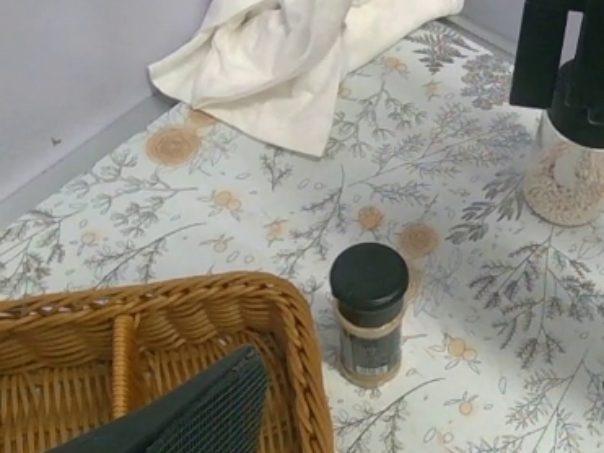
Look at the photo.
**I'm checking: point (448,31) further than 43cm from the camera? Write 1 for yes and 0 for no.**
1

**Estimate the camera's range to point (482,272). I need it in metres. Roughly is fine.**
0.48m

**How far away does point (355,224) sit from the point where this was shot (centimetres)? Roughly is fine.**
51cm

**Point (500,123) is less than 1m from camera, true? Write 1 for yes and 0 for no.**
1

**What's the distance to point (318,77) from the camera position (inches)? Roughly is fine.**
22in

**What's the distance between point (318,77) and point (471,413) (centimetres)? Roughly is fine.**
28cm

